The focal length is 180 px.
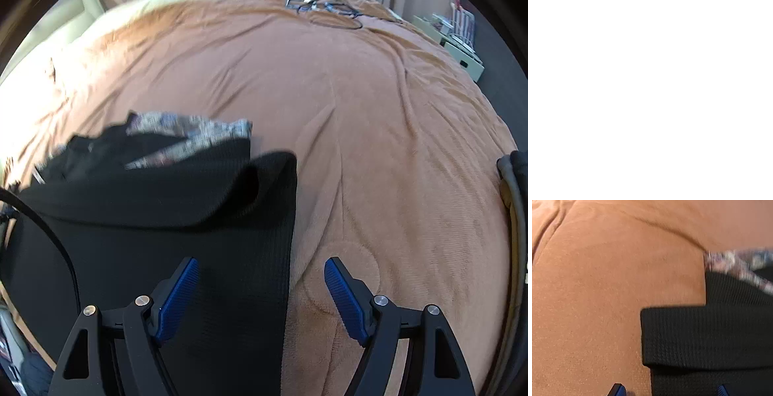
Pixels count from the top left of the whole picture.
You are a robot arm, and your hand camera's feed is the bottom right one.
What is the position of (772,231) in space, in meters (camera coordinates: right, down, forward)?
(0.175, -0.113, 0.223)

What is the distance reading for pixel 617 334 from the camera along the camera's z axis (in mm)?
146

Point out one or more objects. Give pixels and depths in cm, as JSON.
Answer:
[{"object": "blurred patterned fabric", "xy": [758, 259], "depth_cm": 17.7}, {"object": "orange-brown bed cover", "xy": [624, 236], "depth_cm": 20.5}, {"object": "black ribbed garment", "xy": [758, 340], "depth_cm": 12.5}]

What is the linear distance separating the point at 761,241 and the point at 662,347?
0.20m

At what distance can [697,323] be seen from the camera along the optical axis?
131 millimetres

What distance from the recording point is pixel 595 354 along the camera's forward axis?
138mm

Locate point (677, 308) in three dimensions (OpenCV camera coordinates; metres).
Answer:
(0.019, 0.008, 0.137)

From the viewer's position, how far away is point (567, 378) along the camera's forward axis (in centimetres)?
12.8

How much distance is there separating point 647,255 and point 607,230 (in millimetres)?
70

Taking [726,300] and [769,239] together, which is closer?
[726,300]

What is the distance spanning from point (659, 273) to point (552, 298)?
10.9 centimetres

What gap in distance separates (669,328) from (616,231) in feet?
0.47

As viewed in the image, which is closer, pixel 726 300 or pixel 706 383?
pixel 706 383

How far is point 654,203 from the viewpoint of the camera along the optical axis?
242 millimetres

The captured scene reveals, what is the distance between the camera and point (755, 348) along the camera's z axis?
123mm

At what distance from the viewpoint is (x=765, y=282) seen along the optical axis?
164 millimetres

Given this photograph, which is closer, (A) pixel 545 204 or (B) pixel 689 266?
(B) pixel 689 266

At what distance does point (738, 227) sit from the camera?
218 mm
